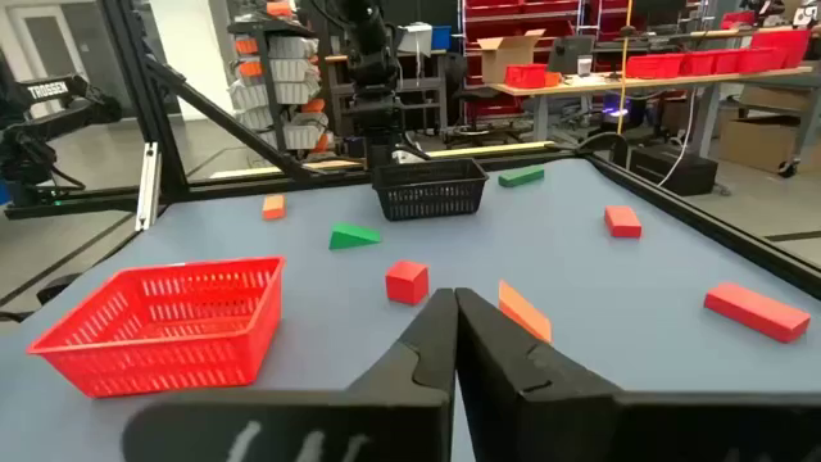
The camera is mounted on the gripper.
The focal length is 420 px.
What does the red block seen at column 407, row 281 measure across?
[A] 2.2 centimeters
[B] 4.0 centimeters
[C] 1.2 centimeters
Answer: [B]
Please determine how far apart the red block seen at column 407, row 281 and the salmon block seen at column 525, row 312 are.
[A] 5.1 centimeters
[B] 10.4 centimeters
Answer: [B]
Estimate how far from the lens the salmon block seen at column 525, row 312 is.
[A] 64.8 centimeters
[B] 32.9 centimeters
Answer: [B]
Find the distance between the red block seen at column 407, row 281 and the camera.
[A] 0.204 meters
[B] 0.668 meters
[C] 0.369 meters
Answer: [C]
